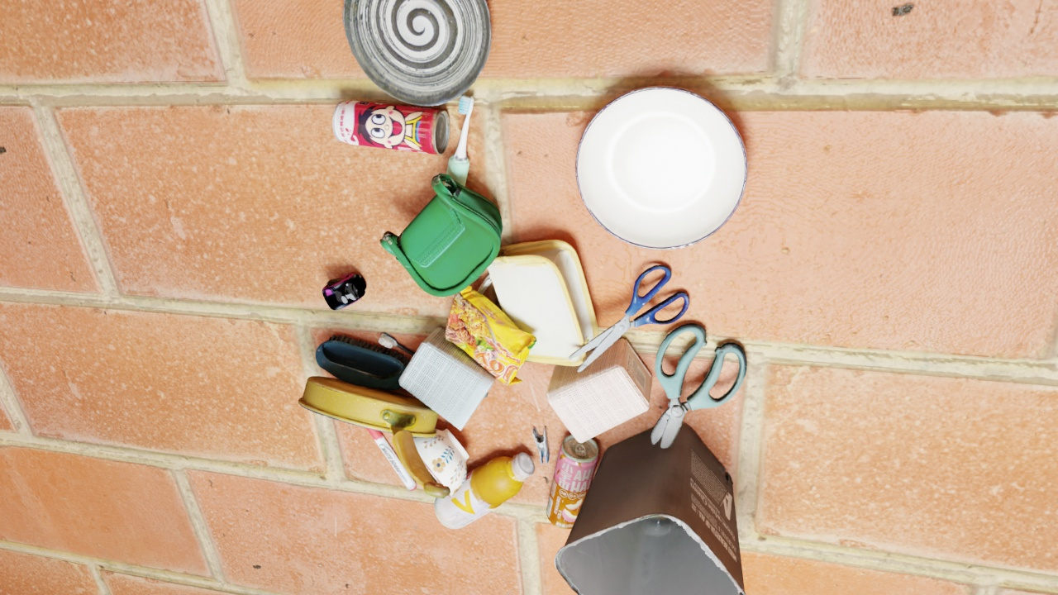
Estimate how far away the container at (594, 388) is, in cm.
101.0
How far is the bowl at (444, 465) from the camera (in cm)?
115.0
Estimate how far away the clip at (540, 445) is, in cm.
112.7
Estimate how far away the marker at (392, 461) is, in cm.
122.4
